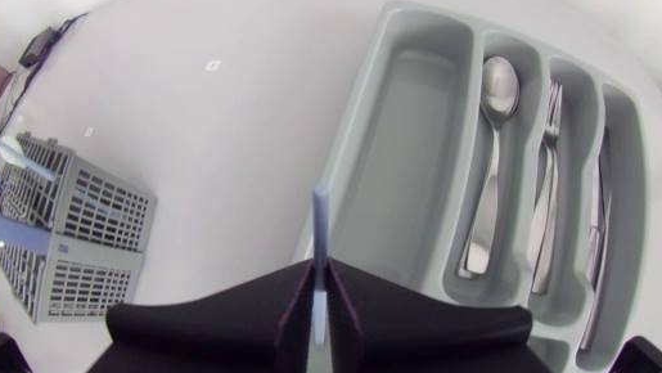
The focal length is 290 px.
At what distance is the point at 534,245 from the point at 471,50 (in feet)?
0.547

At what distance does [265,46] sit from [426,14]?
0.184 metres

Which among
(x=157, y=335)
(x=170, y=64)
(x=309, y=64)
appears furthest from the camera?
(x=170, y=64)

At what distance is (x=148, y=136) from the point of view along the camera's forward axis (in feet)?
0.974

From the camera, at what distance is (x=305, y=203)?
0.241 m

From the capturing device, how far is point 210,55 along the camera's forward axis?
0.321 meters

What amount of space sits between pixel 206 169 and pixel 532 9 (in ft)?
1.527

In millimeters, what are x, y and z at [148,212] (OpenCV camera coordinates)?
(-186, 27, 257)

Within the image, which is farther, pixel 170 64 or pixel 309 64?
pixel 170 64

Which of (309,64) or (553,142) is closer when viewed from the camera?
(553,142)

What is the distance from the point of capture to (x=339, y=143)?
0.637ft

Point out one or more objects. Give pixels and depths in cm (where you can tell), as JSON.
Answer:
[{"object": "fork", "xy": [550, 176], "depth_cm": 20.5}, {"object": "knife", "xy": [599, 229]}]

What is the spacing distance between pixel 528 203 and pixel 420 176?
9.3 centimetres

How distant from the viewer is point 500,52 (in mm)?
215

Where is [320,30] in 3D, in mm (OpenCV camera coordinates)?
(-11, -180, 303)

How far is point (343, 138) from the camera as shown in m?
0.194

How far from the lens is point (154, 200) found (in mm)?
265

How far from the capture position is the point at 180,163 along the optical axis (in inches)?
10.83
